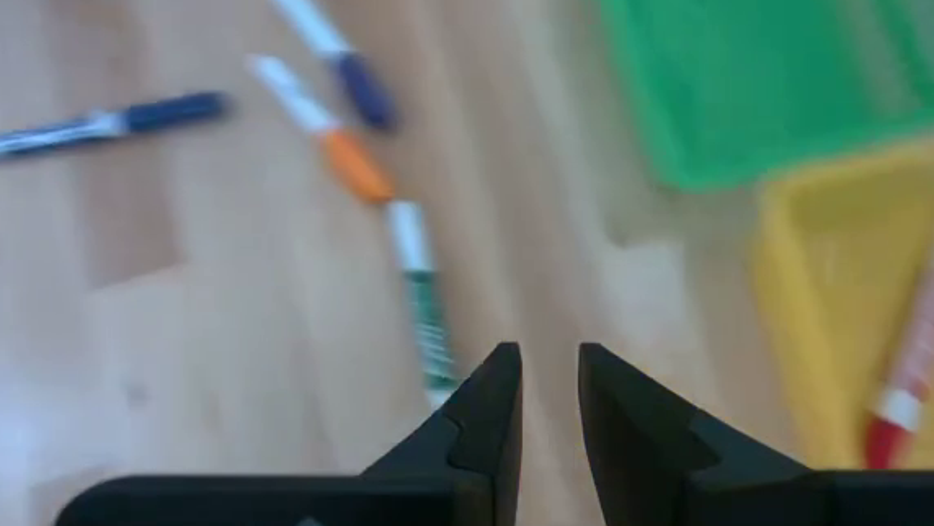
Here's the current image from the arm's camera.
In which horizontal direction in the image should the gripper be moved to line up with the green tray @ (787, 67)? right
Hey, is the red marker @ (897, 414) more than 130 mm away from the gripper's fingertips if you measure in a straight line? yes
Taking the green tray @ (787, 67) as the reference point, is the green marker @ (404, 211) to the right or to the left in the picture? left
